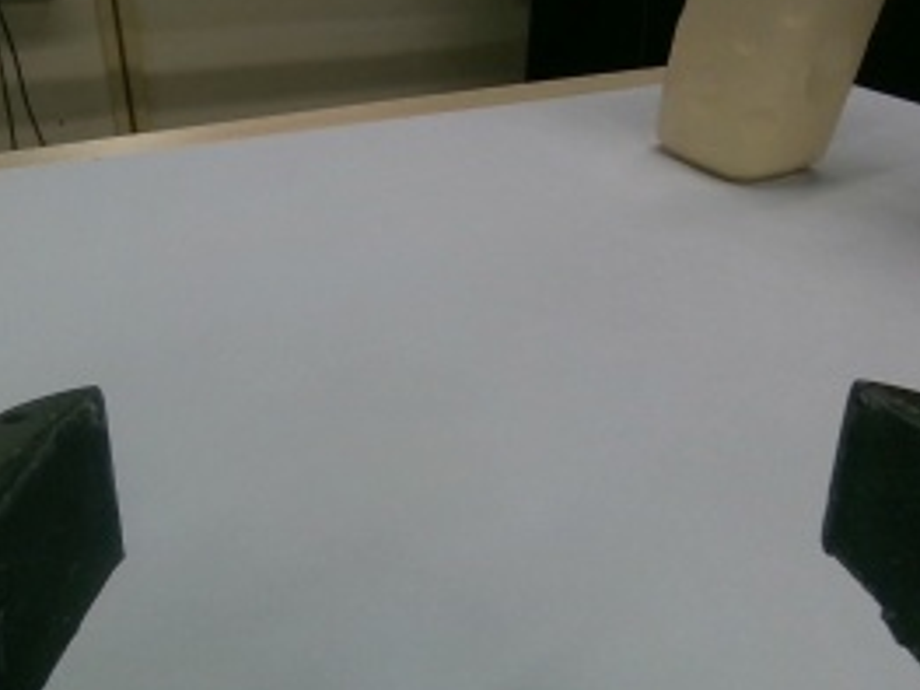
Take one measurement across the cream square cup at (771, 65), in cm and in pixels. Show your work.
Actual size: about 9.7 cm
Edge pixels: (673, 42), (850, 85)
Size in pixels = sqrt((850 - 673)^2 + (85 - 42)^2) = 182 px
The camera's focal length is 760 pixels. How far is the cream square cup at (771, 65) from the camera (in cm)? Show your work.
Depth = focal length * actual size / size in pixels = 760 * 9.7 / 182 = 40.5 cm
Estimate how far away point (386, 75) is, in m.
1.696
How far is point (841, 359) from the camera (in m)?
0.290
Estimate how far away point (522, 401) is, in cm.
25.9
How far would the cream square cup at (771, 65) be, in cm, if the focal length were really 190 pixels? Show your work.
Depth = focal length * actual size / size in pixels = 190 * 9.7 / 182 = 10.1 cm
